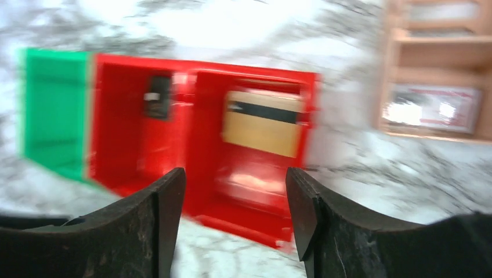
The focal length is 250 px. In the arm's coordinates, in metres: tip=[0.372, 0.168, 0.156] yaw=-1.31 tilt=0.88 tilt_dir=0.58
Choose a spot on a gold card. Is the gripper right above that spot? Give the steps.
Gold card: at (264, 123)
Spot straight below the gripper: (283, 151)
Offset right in the picture ≈ -0.020 m
Offset up in the picture ≈ 0.030 m
Picture right, in the arm's axes = (cos(yaw), sin(yaw)) = (cos(-1.31), sin(-1.31)) = (0.258, -0.966)
Picture up, in the arm's axes = (-sin(yaw), cos(yaw)) = (0.966, 0.258)
Move = offset right × picture right + offset up × picture up = -0.020 × (0.258, -0.966) + 0.030 × (0.966, 0.258) = (0.024, 0.027) m
Goal = tip + move = (0.372, 0.168) + (0.024, 0.027) = (0.396, 0.195) m
Distance to move = √(0.024² + 0.027²) = 0.036 m
Lined up (within 0.02 m)? 0.036 ≥ 0.02, so no
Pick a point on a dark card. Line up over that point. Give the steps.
Dark card: at (156, 97)
Spot straight below the gripper: (283, 151)
Offset right in the picture ≈ -0.175 m
Offset up in the picture ≈ 0.066 m
Picture right, in the arm's axes = (cos(yaw), sin(yaw)) = (cos(-1.31), sin(-1.31)) = (0.258, -0.966)
Picture up, in the arm's axes = (-sin(yaw), cos(yaw)) = (0.966, 0.258)
Move = offset right × picture right + offset up × picture up = -0.175 × (0.258, -0.966) + 0.066 × (0.966, 0.258) = (0.019, 0.186) m
Goal = tip + move = (0.372, 0.168) + (0.019, 0.186) = (0.391, 0.354) m
Distance to move = √(0.019² + 0.186²) = 0.187 m
Lined up to begin with (within 0.02 m)? 0.187 ≥ 0.02, so no
